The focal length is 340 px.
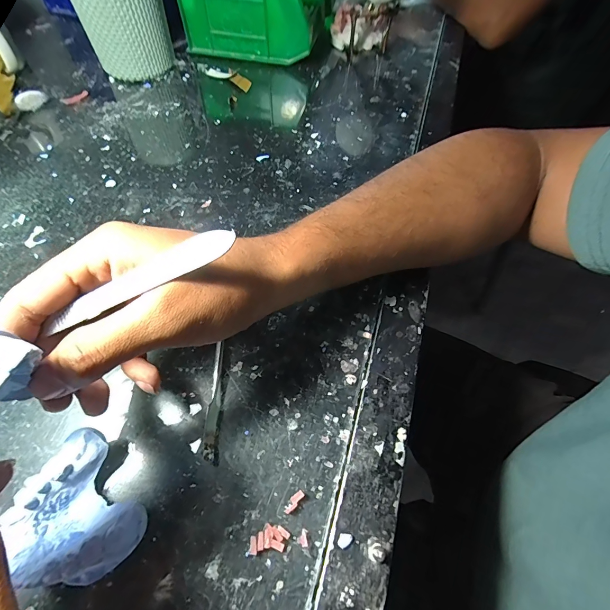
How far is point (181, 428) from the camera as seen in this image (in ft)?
0.68

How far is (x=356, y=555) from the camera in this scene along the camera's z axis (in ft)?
0.59

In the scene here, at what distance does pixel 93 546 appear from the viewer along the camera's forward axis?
6.23 inches

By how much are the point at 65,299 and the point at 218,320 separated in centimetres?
6.9

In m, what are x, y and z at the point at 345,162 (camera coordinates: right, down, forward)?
(0.040, -0.144, 0.338)

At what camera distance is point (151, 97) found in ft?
1.29

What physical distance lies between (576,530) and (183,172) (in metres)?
0.43

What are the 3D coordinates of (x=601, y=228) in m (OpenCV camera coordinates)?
(0.197, -0.051, 0.227)

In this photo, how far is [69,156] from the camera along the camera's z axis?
335 millimetres

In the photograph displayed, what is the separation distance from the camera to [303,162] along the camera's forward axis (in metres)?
0.34

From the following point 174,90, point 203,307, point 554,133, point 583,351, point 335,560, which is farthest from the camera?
point 583,351

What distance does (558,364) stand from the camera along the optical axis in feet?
3.57

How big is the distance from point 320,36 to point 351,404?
492mm

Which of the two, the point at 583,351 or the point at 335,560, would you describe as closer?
the point at 335,560

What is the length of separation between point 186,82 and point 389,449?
46.1 cm

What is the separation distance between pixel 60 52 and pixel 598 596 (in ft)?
2.51

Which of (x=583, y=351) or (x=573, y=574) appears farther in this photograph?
(x=583, y=351)

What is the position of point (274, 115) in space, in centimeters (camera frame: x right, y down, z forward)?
(-4.5, -28.0, 49.0)

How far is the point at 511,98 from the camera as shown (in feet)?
2.15

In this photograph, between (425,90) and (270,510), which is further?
(425,90)

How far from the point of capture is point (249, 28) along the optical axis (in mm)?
408

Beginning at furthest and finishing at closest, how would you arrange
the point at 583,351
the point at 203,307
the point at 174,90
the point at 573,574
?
the point at 583,351 > the point at 174,90 > the point at 573,574 > the point at 203,307

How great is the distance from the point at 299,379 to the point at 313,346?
2.6cm
